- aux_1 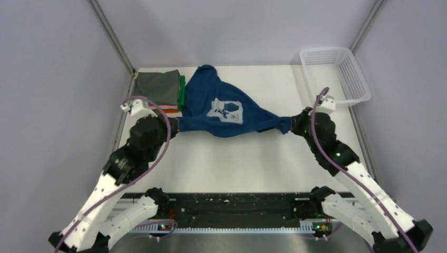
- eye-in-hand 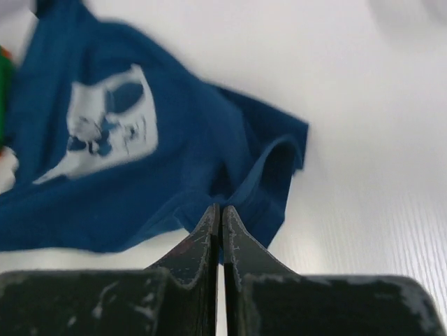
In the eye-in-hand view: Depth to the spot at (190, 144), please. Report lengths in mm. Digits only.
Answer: 384
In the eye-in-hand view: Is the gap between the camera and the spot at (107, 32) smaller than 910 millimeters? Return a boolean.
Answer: True
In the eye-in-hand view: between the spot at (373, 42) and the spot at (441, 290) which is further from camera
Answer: spot at (373, 42)
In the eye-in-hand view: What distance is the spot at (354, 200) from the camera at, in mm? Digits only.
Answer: 301
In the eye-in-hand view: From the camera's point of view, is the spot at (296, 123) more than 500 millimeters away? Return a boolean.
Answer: False
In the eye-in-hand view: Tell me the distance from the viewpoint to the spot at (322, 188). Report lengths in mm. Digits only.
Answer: 315
